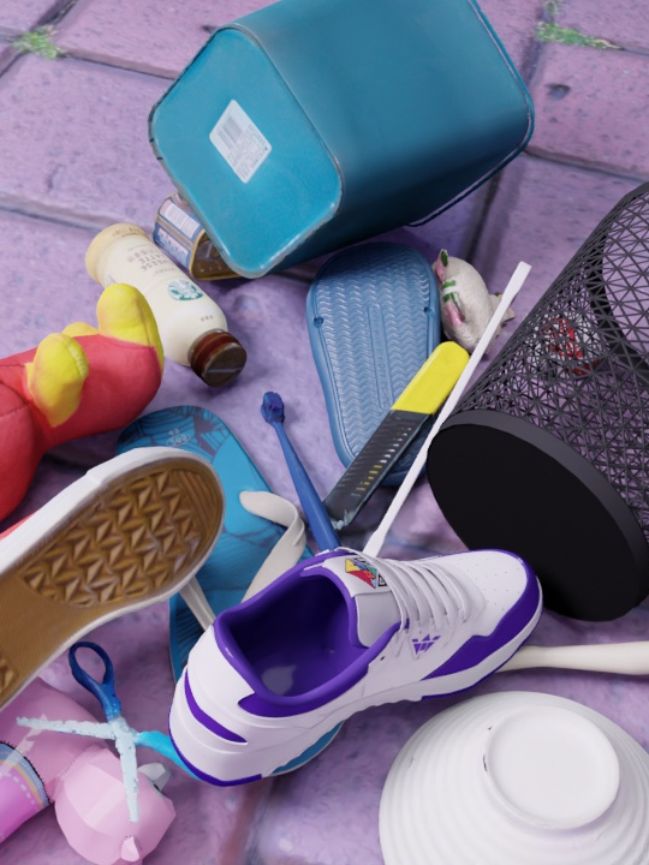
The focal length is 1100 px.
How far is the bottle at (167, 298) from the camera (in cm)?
85.9
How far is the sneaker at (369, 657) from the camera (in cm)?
61.8
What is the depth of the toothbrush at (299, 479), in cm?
76.2
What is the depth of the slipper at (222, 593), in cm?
71.4
